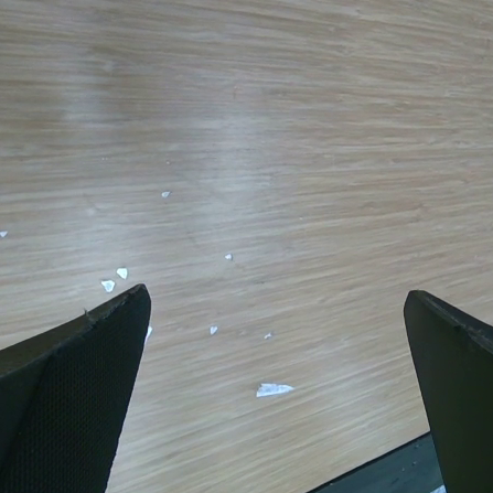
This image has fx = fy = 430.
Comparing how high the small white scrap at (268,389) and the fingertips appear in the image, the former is lower.
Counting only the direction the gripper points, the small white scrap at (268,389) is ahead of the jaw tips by 4.5 cm.
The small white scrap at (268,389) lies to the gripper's left.
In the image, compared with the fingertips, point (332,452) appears lower.
